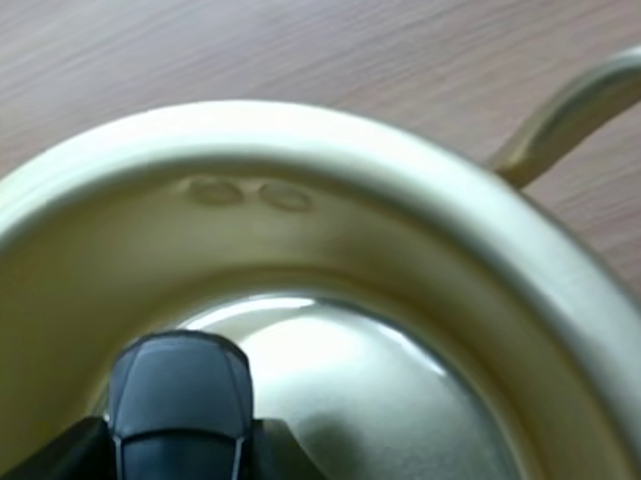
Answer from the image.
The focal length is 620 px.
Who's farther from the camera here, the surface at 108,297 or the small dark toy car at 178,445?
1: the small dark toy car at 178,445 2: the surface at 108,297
2
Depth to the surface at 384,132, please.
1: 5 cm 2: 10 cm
2
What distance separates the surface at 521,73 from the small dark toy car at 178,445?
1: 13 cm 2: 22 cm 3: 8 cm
1
